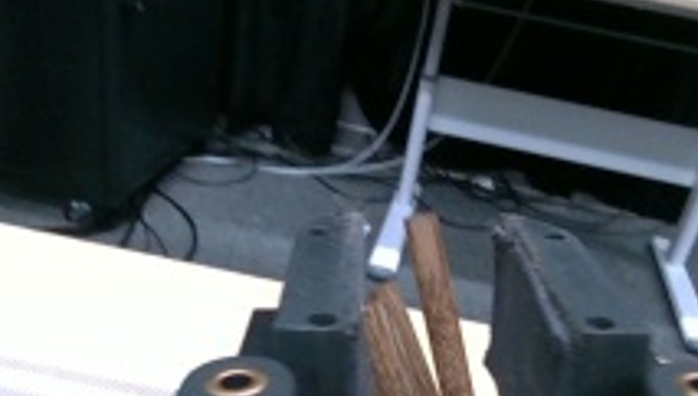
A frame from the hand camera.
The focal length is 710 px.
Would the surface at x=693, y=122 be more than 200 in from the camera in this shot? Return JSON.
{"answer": false}
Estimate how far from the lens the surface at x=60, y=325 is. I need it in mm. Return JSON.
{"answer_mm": 444}
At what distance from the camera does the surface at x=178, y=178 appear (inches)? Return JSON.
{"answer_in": 77.8}
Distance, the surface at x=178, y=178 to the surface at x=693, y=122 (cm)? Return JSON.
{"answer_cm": 138.7}
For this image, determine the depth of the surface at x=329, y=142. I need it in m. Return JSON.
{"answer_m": 2.165}
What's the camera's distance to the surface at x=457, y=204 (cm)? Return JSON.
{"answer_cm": 206.1}
